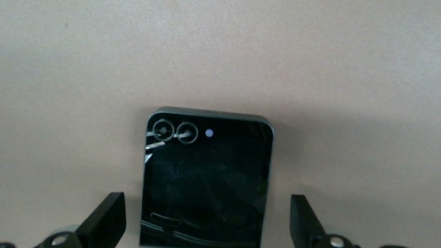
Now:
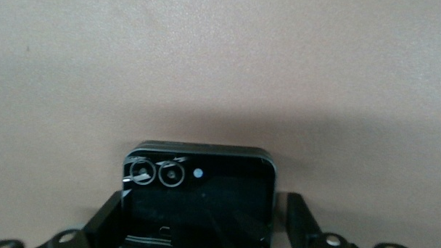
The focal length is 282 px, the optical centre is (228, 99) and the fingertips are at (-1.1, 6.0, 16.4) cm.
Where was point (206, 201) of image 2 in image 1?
[218, 156]
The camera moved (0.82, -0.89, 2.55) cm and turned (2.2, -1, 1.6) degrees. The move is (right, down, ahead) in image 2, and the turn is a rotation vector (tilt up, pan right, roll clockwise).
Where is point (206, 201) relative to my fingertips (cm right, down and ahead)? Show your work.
Match in image 1: (218, 156)
Lens distortion: small
Without the rotation = (218, 156) rotated by (-2.2, 1, -1.6) degrees = (225, 168)
Shift in y = 168 − 201 = -33 px
Pixels from centre = 168 − 99 = 69 px
Depth = (focal length × move down − pixels from centre × move ahead) ÷ shift = (282 × (-0.89) − 69 × 2.55) ÷ (-33) = (-250.98 − 175.95) ÷ (-33) = -426.93 ÷ (-33) = 12.9 cm
Right of the camera = (x − centre x) × depth ÷ focal length = (206 − 228) × 12.9 ÷ 282 = -1.0 cm
Down from the camera = (y − centre y) × depth ÷ focal length = (201 − 99) × 12.9 ÷ 282 = 4.7 cm
Offset = (right, down, depth) − fingertips = (-1.0, 4.7, 12.9) − (-1.1, 6.0, 16.4) = (0.1, -1.3, -3.5) cm
Between the fingers? maybe
